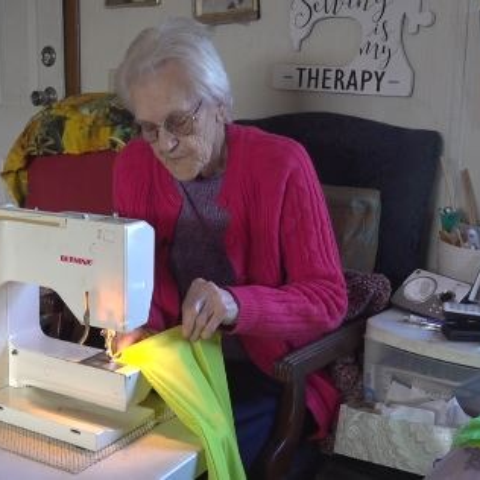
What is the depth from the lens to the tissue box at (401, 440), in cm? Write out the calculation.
Edges: (337, 421), (449, 450)
Physical size across the line of sight ≈ 19.9 cm
Apparent size = sqrt((449 - 337)^2 + (450 - 421)^2) = 116 px
Focal length ≈ 810 px
Depth = focal length * physical size / apparent size = 810 * 19.9 / 116 = 139.0 cm
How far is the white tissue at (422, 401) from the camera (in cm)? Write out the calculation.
Edges: (385, 395), (470, 419)
Physical size across the line of sight ≈ 15.6 cm
Apparent size = sqrt((470 - 385)^2 + (419 - 395)^2) = 88 px
Depth = focal length * physical size / apparent size = 810 * 15.6 / 88 = 143.6 cm
